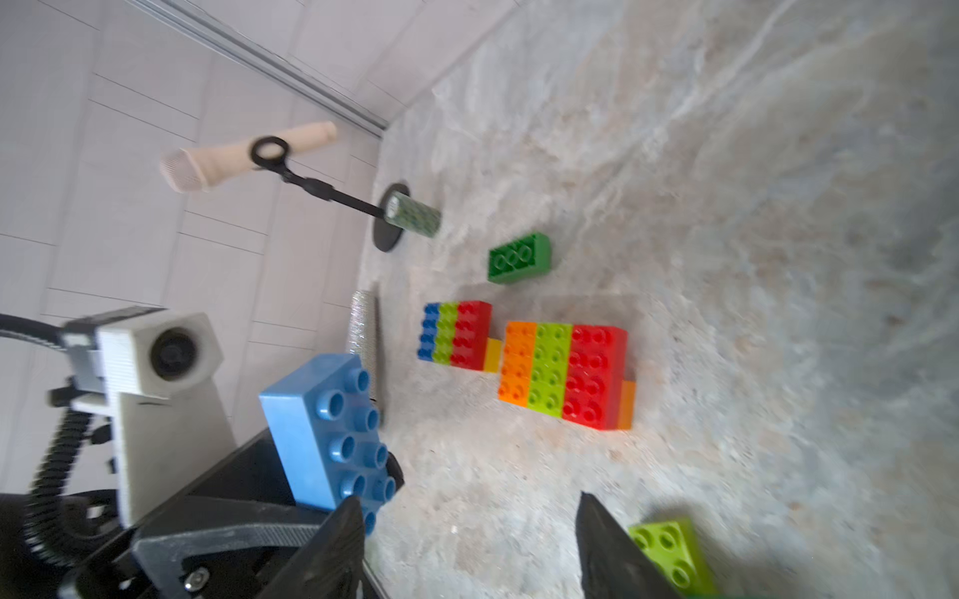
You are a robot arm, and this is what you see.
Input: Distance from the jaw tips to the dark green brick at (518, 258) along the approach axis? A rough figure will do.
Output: Approximately 0.26 m
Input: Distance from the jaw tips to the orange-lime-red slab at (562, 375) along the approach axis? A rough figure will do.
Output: Approximately 0.15 m
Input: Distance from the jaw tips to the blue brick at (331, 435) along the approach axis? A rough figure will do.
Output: Approximately 0.03 m
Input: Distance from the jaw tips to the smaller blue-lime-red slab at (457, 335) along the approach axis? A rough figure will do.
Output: Approximately 0.25 m
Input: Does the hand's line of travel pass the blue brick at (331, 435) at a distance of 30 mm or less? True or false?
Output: False
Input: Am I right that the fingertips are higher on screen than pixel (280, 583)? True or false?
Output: True
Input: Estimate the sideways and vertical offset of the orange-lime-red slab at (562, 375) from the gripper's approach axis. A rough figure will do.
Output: 0.07 m to the right, then 0.06 m down
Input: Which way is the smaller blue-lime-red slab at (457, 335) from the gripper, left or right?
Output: Left
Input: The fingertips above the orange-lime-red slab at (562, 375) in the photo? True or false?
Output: False
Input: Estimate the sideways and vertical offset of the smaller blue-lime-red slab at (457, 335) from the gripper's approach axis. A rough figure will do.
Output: 0.01 m to the left, then 0.09 m down
